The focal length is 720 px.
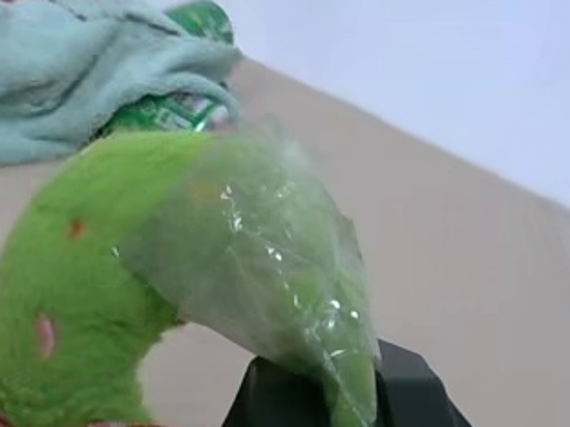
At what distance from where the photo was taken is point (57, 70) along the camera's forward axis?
420mm

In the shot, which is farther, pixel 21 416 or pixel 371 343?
pixel 21 416

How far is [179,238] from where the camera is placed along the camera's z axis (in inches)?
3.48

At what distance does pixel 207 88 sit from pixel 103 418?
39.6 centimetres

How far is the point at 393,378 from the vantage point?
0.073 meters

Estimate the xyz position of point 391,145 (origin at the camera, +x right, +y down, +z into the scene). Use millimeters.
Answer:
(99, -63, 690)

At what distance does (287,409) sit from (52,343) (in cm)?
4.4

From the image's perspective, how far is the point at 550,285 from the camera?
59.0cm

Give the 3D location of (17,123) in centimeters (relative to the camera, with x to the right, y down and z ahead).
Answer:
(-16.1, -5.4, 43.4)

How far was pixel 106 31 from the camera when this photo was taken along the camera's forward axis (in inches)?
17.51

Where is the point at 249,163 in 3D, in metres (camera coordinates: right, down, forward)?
(-0.004, -0.006, 0.089)

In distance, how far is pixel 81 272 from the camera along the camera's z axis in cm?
9.8

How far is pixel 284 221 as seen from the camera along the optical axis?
0.083m

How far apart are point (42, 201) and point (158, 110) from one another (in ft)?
1.181

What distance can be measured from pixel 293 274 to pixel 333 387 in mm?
13

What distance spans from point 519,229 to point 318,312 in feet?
2.019

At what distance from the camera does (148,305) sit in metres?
0.096

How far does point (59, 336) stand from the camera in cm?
9.8
